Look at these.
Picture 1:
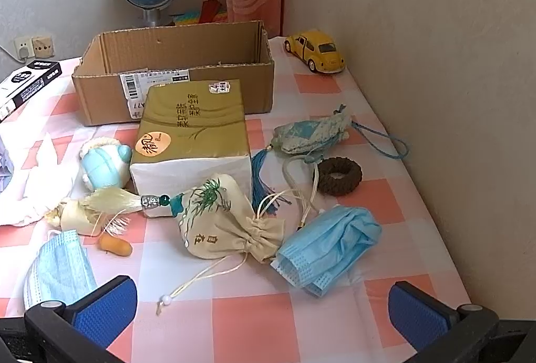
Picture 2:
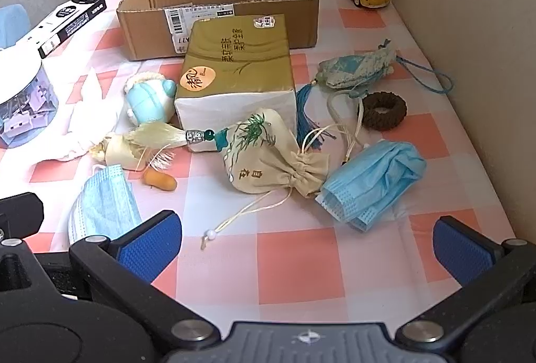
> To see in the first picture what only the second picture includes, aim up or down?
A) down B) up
A)
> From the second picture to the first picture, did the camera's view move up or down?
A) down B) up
B)
